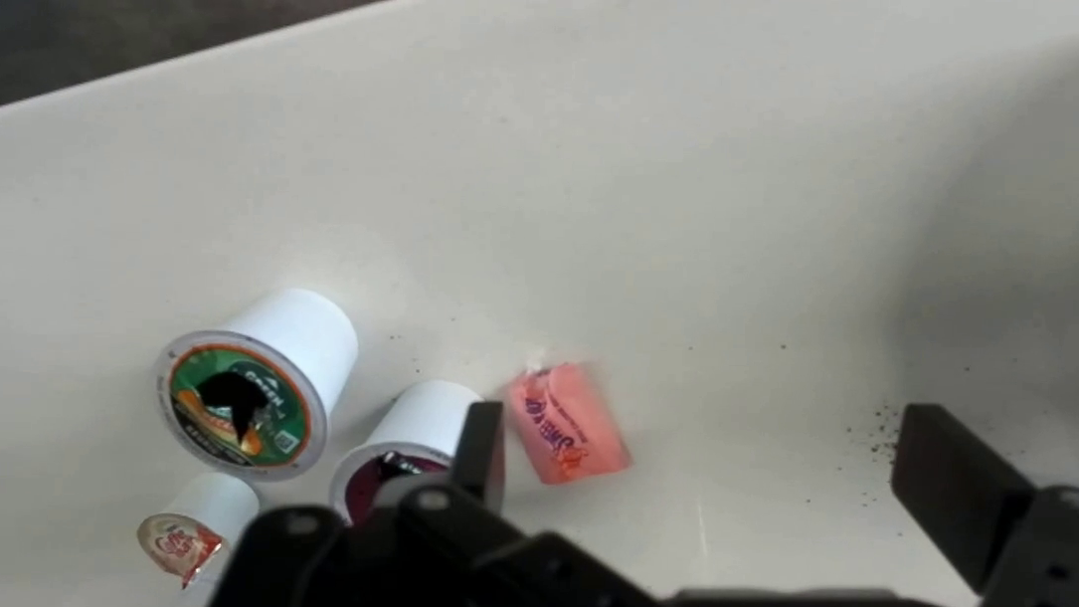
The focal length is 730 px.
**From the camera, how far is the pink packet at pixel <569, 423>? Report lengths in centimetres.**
24.1 cm

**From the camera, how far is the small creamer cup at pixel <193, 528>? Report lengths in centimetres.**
25.1 cm

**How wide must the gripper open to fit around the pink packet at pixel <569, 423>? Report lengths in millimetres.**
32 mm

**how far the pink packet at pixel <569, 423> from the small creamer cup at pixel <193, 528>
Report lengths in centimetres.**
13.5 cm

